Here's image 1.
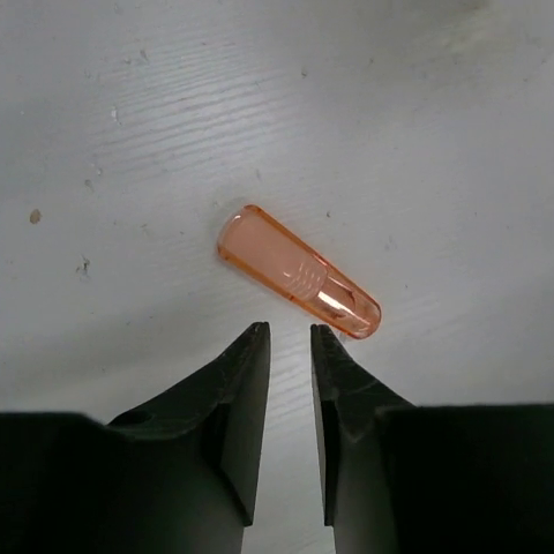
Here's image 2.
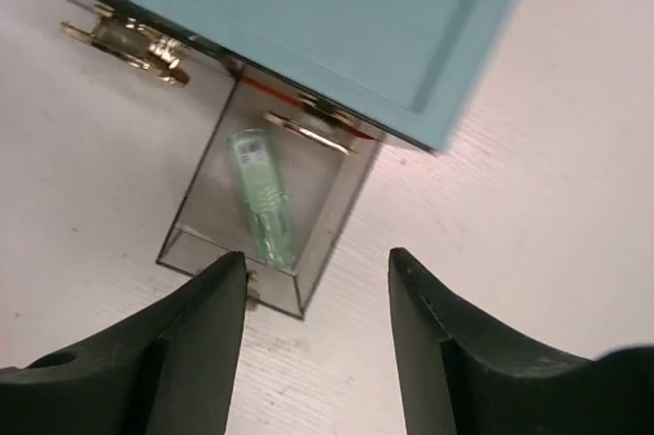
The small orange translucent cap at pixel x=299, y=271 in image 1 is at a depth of 199 mm.
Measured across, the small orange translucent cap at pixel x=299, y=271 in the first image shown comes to 25 mm.
